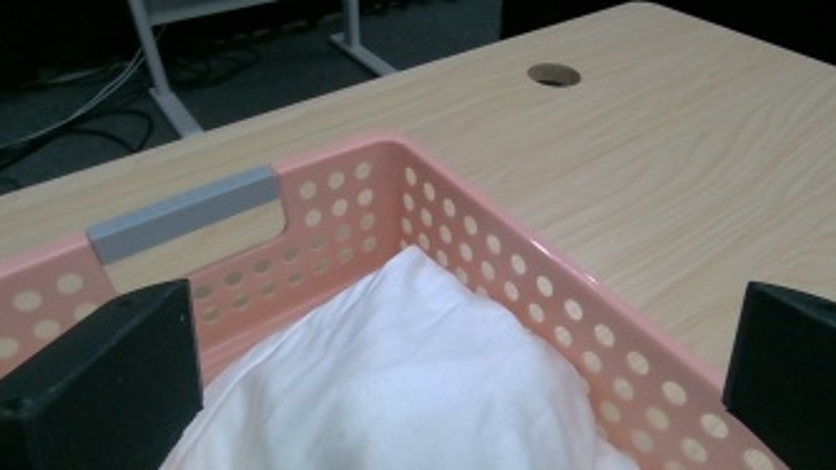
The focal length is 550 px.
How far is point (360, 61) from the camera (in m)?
2.114
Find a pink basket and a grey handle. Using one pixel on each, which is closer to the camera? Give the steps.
Pink basket: at (372, 197), depth ~ 28.4 cm
Grey handle: at (131, 232), depth ~ 21.9 cm
Depths: 21.9 < 28.4
Answer: grey handle
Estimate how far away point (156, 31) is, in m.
2.063
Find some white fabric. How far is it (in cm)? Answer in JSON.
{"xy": [392, 443], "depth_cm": 15.7}
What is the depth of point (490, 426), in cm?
16.6
